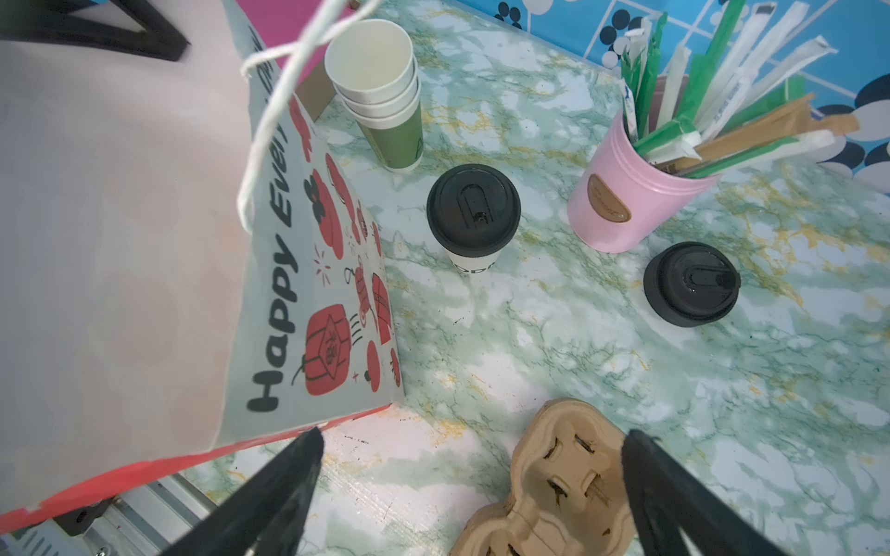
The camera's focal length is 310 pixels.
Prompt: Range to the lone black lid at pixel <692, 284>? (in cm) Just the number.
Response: 34.8

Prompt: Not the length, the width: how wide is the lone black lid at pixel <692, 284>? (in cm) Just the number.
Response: 9.6

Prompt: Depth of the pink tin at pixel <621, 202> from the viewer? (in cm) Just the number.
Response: 29.8

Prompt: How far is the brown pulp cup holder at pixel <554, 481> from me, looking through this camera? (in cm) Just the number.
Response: 28.8

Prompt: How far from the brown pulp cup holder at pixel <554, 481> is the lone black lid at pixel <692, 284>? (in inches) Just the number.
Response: 9.7

